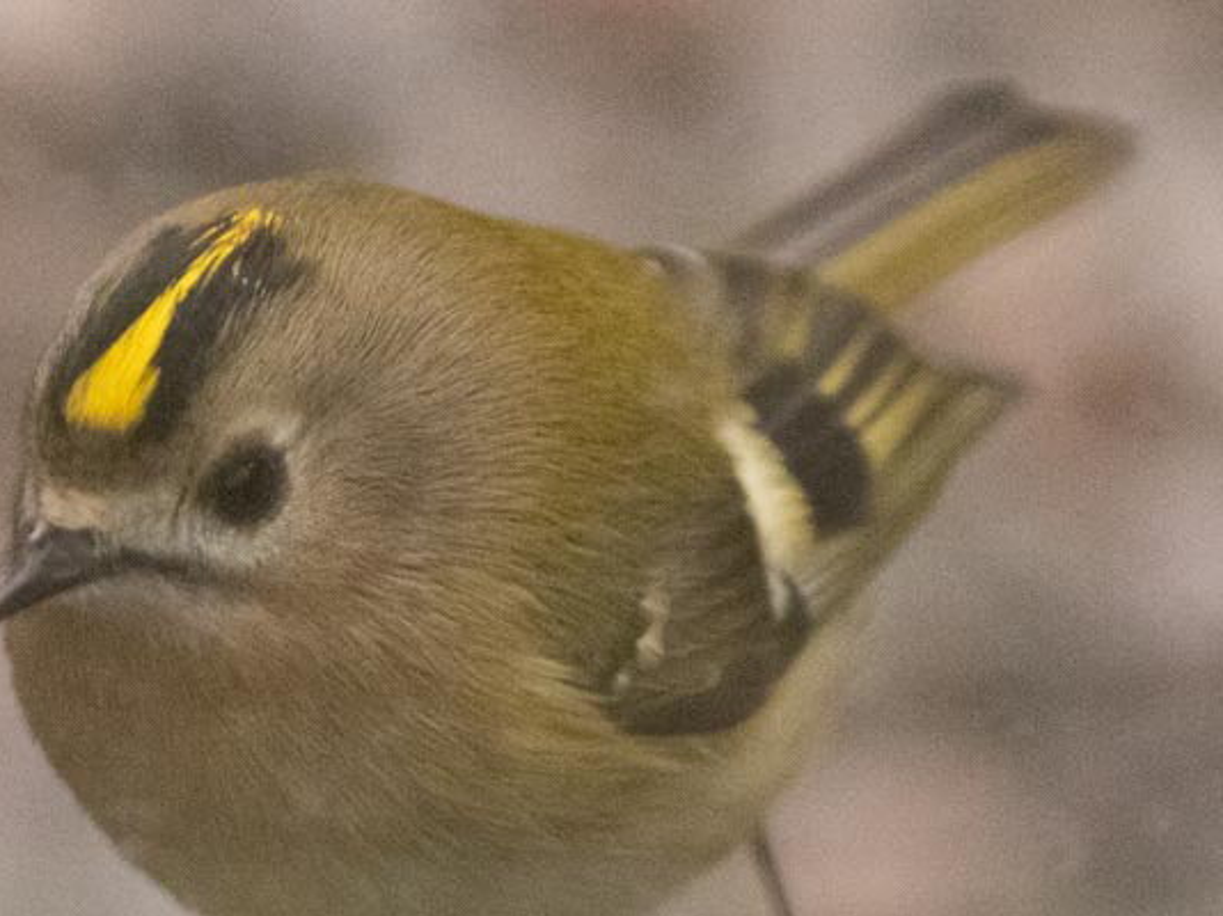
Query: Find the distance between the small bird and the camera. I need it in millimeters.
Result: Around 241 millimeters.
